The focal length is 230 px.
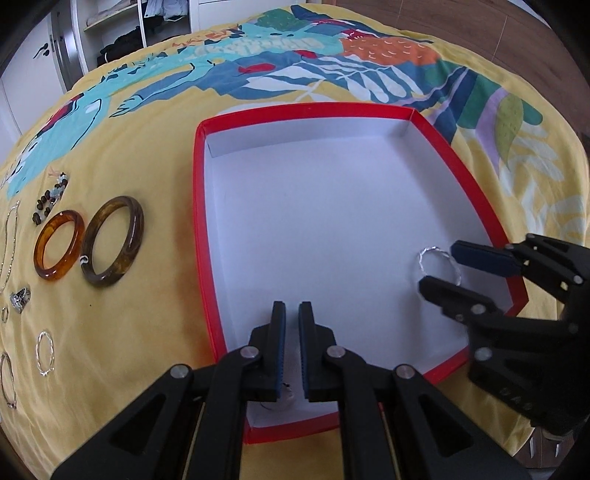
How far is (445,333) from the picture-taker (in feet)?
0.40

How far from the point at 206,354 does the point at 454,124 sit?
403 mm

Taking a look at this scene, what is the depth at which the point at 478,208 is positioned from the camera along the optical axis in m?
0.14

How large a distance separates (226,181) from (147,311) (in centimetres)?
11.1

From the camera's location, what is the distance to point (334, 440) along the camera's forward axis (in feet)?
0.29

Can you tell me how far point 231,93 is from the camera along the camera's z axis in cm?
22.7

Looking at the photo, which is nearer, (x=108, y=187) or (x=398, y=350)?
(x=398, y=350)

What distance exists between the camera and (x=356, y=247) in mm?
148

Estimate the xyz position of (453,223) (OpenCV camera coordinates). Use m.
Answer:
(0.140, -0.022, 0.159)

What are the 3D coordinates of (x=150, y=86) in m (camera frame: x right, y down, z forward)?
(-0.253, -0.290, 0.265)

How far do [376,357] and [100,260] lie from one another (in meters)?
0.20

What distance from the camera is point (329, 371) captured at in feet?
0.23

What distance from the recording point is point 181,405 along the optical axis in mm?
50

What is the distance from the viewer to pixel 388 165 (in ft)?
0.60

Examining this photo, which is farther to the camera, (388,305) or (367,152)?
(367,152)

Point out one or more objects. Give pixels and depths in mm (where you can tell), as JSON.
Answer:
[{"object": "amber bangle", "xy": [59, 245]}, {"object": "brown bangle", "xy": [112, 242]}, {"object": "thin chain", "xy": [13, 246]}, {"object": "white floor", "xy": [332, 236], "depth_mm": 150}, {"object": "silver ring", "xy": [20, 299]}]

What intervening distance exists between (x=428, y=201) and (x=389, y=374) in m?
0.16
